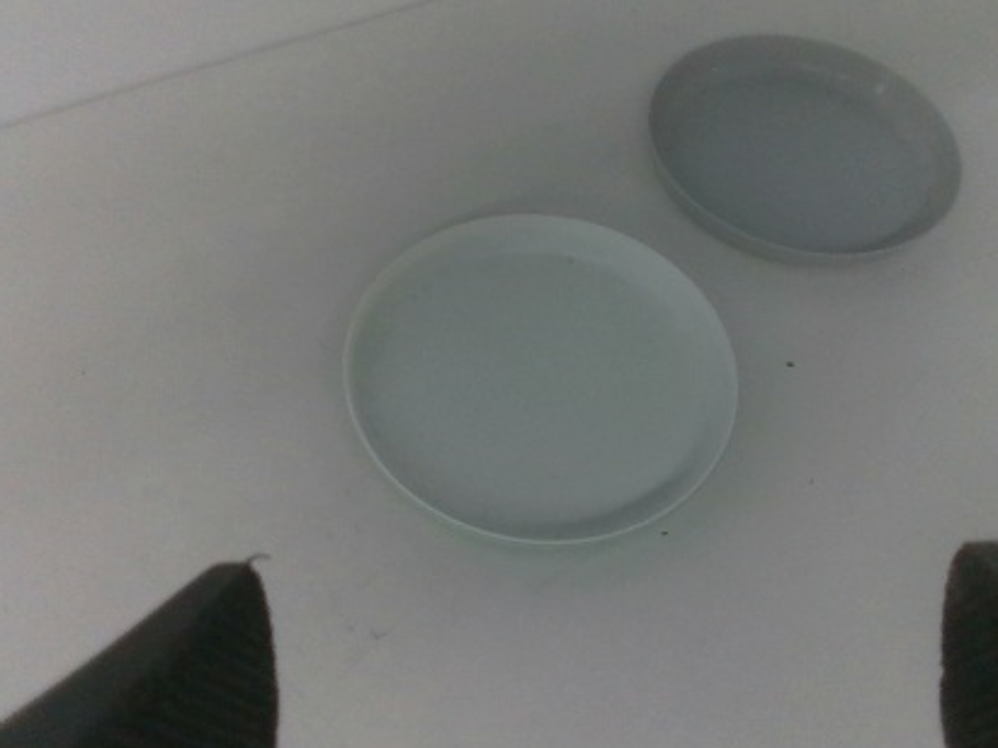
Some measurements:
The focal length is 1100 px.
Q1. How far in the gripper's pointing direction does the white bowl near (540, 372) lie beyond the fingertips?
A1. 39.6 centimetres

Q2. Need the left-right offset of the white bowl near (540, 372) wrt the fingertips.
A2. 1.8 centimetres left

